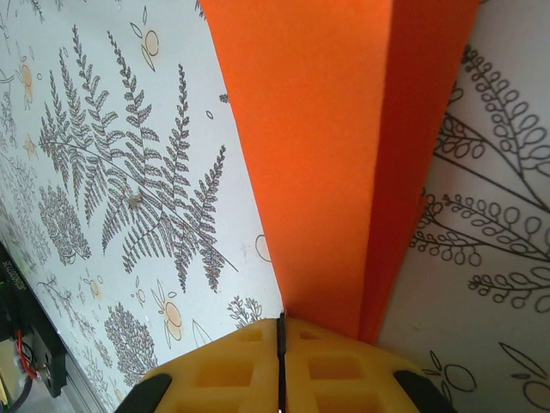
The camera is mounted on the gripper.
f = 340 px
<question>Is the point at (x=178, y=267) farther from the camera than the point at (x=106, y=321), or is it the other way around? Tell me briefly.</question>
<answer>The point at (x=106, y=321) is further.</answer>
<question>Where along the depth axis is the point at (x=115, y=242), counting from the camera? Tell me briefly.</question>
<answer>I'd say 15.6 centimeters.</answer>
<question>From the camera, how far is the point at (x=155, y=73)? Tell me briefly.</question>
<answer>It's about 10.7 centimeters away.</answer>
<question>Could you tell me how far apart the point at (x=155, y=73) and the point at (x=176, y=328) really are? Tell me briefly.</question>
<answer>Around 9.8 centimeters, point to point.</answer>
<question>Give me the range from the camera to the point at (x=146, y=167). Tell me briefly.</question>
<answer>Looks like 12.4 centimeters.</answer>
